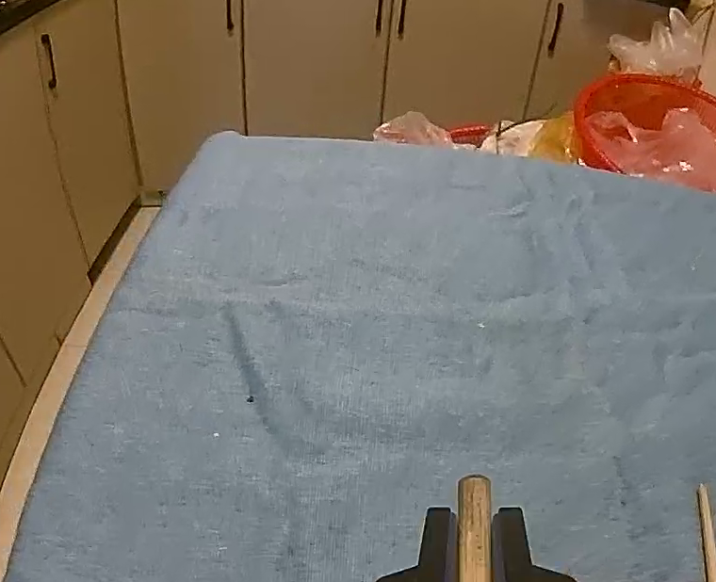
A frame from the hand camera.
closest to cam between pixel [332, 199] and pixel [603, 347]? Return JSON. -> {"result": "pixel [603, 347]"}
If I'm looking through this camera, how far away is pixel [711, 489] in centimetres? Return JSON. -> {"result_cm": 25.5}
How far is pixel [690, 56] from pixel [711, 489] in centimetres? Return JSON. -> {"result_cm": 108.1}
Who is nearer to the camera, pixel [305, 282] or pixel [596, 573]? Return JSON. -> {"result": "pixel [596, 573]"}
